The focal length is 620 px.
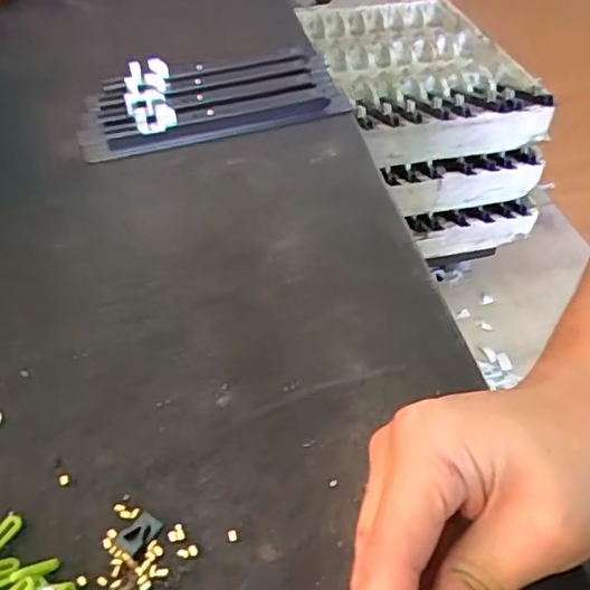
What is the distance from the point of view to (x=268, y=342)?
343 mm

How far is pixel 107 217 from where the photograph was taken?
41.0 centimetres

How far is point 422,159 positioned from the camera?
107.4 centimetres

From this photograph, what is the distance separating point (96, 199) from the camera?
42.1 centimetres

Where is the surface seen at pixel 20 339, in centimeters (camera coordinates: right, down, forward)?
(-15.2, 2.4, 34.6)

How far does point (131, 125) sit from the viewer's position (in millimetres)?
456

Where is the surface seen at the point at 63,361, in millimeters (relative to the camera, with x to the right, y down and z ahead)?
(-126, 36, 338)

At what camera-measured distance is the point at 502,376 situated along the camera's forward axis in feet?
3.88

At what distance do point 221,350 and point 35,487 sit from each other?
11.1 centimetres

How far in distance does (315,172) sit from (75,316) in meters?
0.19

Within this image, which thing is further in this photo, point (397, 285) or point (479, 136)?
point (479, 136)

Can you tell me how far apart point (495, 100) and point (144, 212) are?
2.727ft

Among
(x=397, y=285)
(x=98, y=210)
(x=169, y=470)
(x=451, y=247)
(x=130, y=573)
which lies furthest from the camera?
(x=451, y=247)

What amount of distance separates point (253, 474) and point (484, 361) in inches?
39.05

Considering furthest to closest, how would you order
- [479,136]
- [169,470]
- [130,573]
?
1. [479,136]
2. [169,470]
3. [130,573]

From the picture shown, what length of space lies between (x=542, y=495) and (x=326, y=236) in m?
0.22

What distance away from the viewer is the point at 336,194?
1.398 feet

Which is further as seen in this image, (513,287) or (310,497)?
(513,287)

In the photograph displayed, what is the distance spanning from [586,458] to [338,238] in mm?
214

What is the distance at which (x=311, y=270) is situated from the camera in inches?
14.97

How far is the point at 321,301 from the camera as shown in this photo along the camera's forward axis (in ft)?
1.20

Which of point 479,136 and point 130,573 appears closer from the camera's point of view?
point 130,573

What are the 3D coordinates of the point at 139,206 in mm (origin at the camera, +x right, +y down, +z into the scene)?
(-105, -60, 422)
